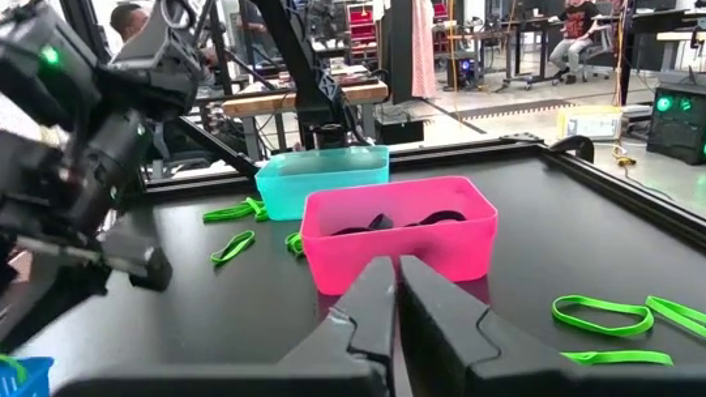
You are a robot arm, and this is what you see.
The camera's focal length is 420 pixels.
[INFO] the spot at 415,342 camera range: 85mm
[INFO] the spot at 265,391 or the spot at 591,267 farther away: The spot at 591,267
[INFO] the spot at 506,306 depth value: 380mm
